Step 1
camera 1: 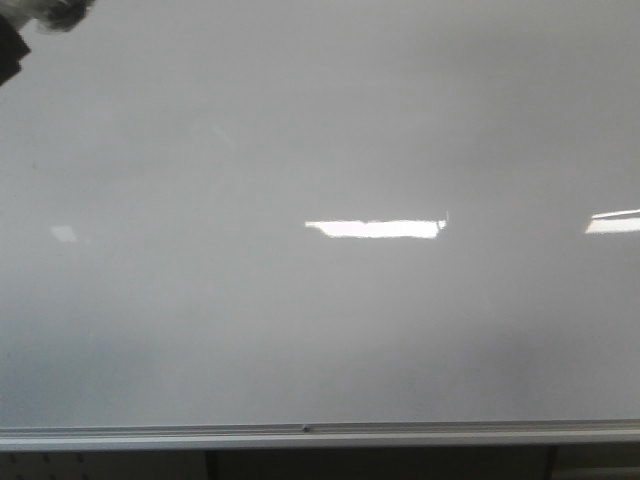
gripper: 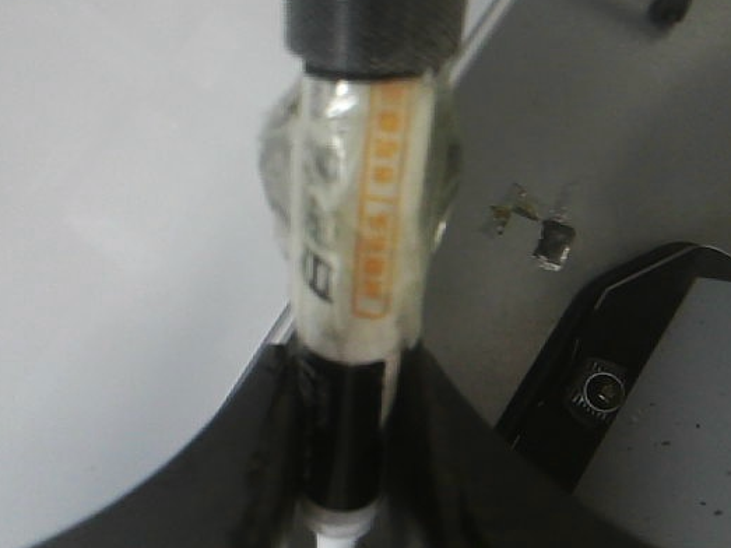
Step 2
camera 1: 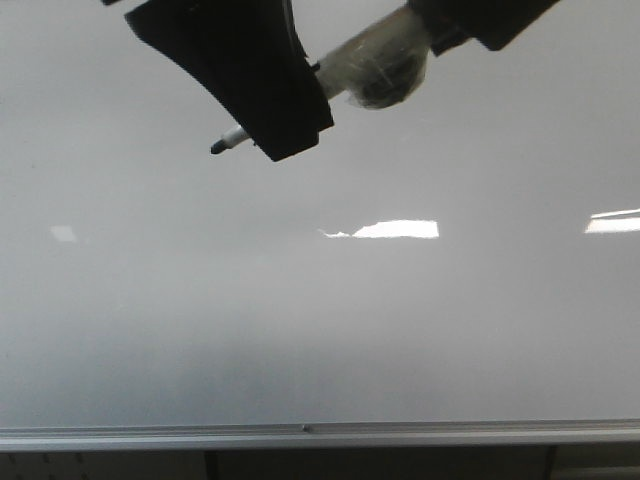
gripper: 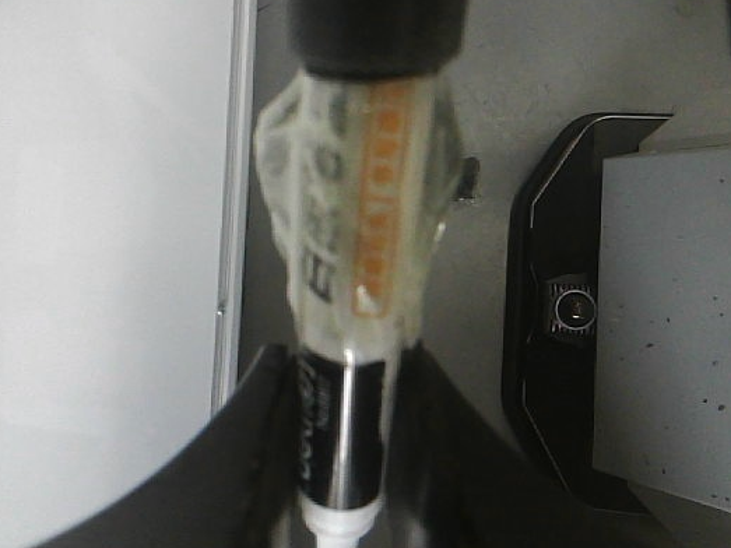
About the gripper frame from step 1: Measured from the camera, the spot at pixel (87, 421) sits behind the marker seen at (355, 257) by 232 mm.
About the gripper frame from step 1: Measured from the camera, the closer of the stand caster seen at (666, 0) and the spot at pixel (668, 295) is the spot at pixel (668, 295).
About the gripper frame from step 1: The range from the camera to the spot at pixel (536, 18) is 1095 mm.
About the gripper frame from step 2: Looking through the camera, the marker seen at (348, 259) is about 90 mm away.
